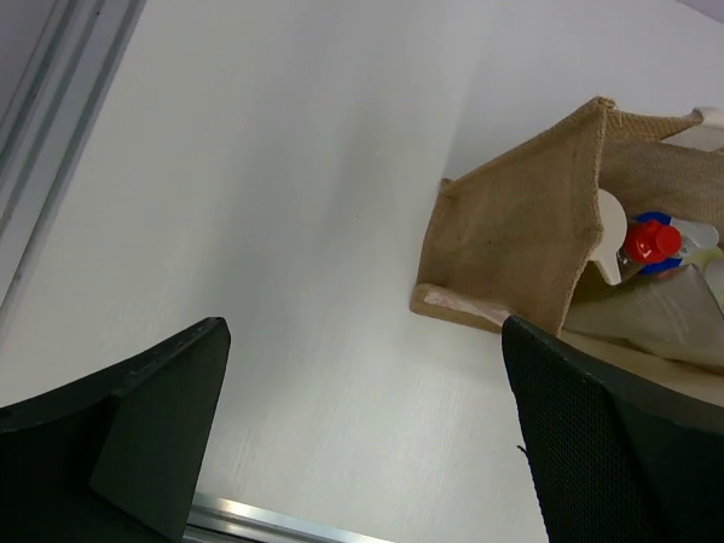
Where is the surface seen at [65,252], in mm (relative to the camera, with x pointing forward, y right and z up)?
(434, -276, 18)

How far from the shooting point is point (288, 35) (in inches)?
19.38

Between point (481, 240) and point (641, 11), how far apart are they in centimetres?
41.5

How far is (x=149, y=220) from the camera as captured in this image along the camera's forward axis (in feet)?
1.48

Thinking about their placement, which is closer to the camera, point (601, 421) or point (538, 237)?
point (601, 421)

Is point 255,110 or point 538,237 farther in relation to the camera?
point 255,110

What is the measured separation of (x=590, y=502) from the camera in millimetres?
93

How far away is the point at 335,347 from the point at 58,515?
40.8 cm

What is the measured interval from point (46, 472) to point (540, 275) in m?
0.29

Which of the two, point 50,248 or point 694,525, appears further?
point 50,248

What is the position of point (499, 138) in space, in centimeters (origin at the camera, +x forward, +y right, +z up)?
(52.9, 15.5, 14.9)

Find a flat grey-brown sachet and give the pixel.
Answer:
(654, 310)

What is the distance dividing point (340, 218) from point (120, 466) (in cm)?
41.1

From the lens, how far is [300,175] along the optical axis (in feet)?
1.58

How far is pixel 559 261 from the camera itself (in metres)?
0.29

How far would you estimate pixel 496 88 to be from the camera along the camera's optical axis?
0.53 m

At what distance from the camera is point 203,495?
434 mm

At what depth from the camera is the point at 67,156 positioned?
44.1 centimetres
